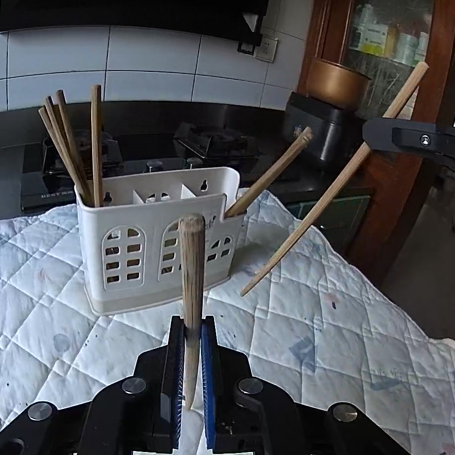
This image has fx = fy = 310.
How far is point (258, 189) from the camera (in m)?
0.31
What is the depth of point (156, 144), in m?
0.93
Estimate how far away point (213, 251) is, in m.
0.37
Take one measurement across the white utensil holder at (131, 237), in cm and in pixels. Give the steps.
Physical size ≈ 15.5 cm
Edge pixels: (155, 172), (170, 300)
Size in pixels = √((170 - 155)² + (300 - 172)²) = 129 px
